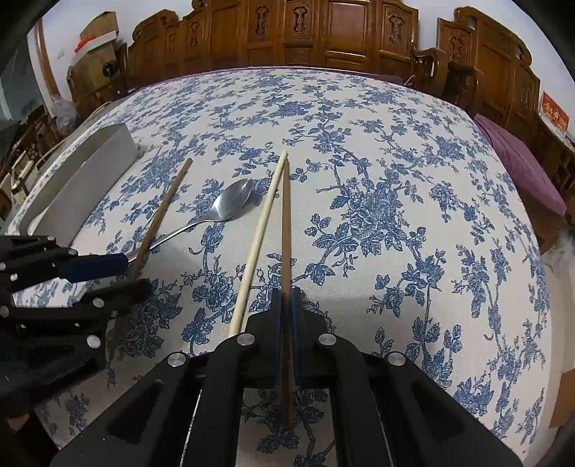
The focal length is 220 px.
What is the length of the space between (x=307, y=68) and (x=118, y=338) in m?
1.168

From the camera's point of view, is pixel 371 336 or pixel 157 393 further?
pixel 371 336

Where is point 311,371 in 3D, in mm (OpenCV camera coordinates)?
(9, 45, 68)

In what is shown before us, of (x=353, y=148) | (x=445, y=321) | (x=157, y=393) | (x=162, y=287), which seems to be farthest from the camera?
(x=353, y=148)

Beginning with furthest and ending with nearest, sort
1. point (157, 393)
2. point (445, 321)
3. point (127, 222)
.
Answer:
1. point (127, 222)
2. point (445, 321)
3. point (157, 393)

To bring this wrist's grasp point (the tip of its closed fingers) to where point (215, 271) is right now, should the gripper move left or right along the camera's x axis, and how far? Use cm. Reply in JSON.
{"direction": "left", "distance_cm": 4.9}

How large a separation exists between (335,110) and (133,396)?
353 mm

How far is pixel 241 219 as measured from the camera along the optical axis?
166mm

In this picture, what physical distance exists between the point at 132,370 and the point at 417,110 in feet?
1.665

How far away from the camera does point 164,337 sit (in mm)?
118

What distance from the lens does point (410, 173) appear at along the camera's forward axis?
0.188 metres

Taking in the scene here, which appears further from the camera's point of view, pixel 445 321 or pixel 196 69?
pixel 196 69

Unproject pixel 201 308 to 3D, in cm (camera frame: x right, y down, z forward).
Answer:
(-5.4, 4.2, 12.9)

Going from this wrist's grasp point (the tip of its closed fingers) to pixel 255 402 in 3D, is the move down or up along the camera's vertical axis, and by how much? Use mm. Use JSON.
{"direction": "down", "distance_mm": 51}

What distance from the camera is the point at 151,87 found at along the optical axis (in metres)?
0.546

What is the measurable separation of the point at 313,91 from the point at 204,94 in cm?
22.9

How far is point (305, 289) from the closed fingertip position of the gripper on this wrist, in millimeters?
14

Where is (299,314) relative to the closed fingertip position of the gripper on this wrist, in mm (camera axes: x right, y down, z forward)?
(5, -3, -30)

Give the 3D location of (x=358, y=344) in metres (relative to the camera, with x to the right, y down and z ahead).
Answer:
(0.041, 0.058, 0.112)

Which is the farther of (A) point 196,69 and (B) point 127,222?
(A) point 196,69

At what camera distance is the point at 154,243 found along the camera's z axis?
0.523ft

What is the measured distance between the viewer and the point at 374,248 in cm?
14.7

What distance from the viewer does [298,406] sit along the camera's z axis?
3.75 inches

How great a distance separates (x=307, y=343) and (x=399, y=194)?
0.156m

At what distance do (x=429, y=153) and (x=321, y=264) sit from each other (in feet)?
0.683

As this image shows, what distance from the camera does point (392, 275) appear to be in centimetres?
13.4

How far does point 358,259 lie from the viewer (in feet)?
0.468
